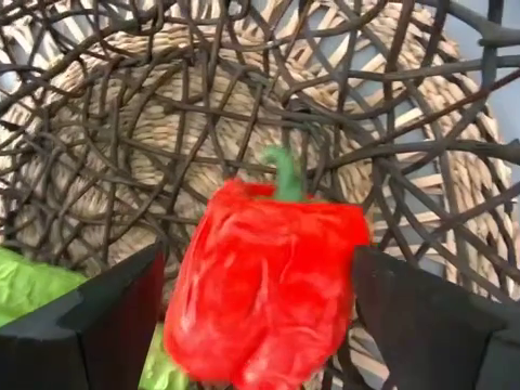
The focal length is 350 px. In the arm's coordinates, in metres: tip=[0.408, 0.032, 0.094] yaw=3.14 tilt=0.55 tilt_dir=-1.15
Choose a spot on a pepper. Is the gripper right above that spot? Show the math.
Pepper: pixel (257, 323)
Going straight down, the gripper lands at: (264, 258)
Gap right in the picture ≈ -0.004 m
Gap up in the picture ≈ -0.022 m
Picture right, in the arm's axes = (cos(yaw), sin(yaw)) = (cos(3.14), sin(3.14)) = (-1.000, 0.002)
Picture up, in the arm's axes = (-sin(yaw), cos(yaw)) = (-0.002, -1.000)
Move = gap right · picture right + gap up · picture up = -0.004 · (-1.000, 0.002) + (-0.022) · (-0.002, -1.000) = (0.004, 0.022) m
Target = tip + move = (0.408, 0.032) + (0.004, 0.022) = (0.412, 0.054) m
Distance to move = √(0.004² + 0.022²) = 0.022 m
Lined up (within 0.02 m)? 0.022 ≥ 0.02, so no
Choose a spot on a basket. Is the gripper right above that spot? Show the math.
Basket: pixel (100, 104)
Going straight down, the gripper lands at: (264, 258)
Gap right in the picture ≈ -0.107 m
Gap up in the picture ≈ 0.091 m
Picture right, in the arm's axes = (cos(yaw), sin(yaw)) = (cos(3.14), sin(3.14)) = (-1.000, 0.002)
Picture up, in the arm's axes = (-sin(yaw), cos(yaw)) = (-0.002, -1.000)
Move = gap right · picture right + gap up · picture up = -0.107 · (-1.000, 0.002) + 0.091 · (-0.002, -1.000) = (0.107, -0.091) m
Target = tip + move = (0.408, 0.032) + (0.107, -0.091) = (0.515, -0.059) m
Distance to move = √(0.107² + (-0.091)²) = 0.140 m
Lined up (within 0.02 m)? 0.140 ≥ 0.02, so no
